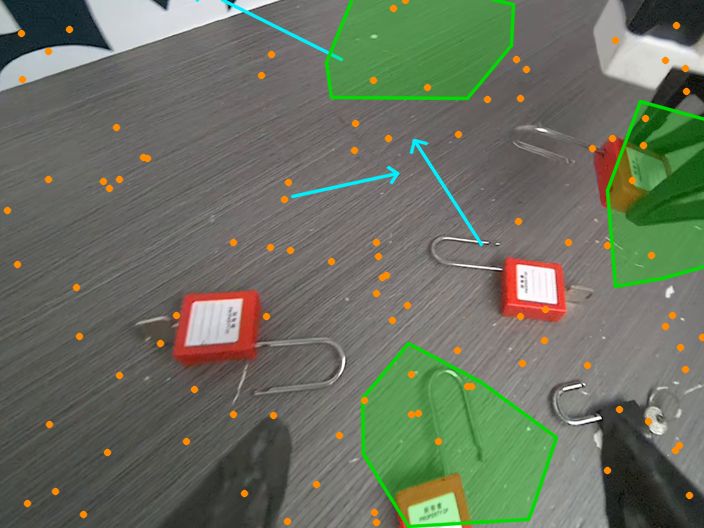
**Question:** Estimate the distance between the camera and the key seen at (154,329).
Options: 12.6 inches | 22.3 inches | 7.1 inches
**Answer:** 12.6 inches

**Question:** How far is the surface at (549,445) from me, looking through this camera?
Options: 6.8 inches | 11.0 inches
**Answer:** 11.0 inches

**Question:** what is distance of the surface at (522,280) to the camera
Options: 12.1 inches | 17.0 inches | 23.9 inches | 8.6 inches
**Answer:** 12.1 inches

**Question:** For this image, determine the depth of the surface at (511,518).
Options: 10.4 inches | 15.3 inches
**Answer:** 10.4 inches

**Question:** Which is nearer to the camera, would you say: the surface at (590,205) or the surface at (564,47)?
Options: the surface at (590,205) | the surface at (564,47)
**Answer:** the surface at (590,205)

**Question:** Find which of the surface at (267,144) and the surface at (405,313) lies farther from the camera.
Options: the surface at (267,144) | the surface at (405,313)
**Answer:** the surface at (267,144)

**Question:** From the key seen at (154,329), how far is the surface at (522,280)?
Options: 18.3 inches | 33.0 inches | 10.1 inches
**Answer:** 10.1 inches

